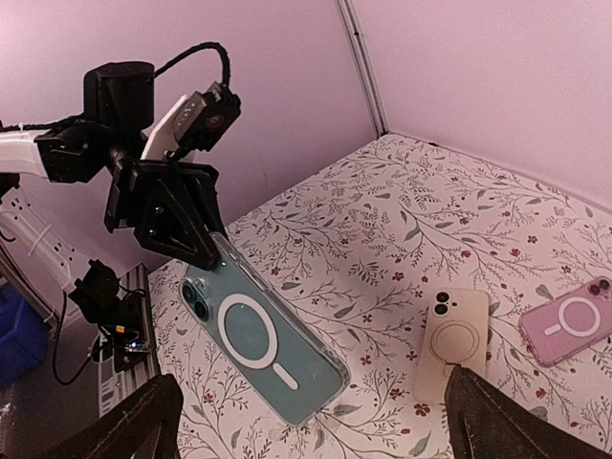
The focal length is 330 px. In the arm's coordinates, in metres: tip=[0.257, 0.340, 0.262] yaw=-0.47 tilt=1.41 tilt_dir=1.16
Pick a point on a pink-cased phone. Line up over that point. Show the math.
Pink-cased phone: at (564, 325)
Going straight down, the gripper lands: below the picture
Offset right in the picture ≈ 0.224 m
Offset up in the picture ≈ 0.116 m
Picture right, in the arm's axes = (cos(yaw), sin(yaw)) = (cos(-0.47), sin(-0.47)) = (0.892, -0.453)
Picture up, in the arm's axes = (-sin(yaw), cos(yaw)) = (0.453, 0.892)
Move = offset right * picture right + offset up * picture up = 0.224 * (0.892, -0.453) + 0.116 * (0.453, 0.892) = (0.252, 0.002) m
Goal = tip + move = (0.257, 0.340) + (0.252, 0.002) = (0.509, 0.342) m
Distance to move = sqrt(0.252^2 + 0.002^2) = 0.252 m
Lined up already (within 0.02 m)? 0.252 >= 0.02, so no
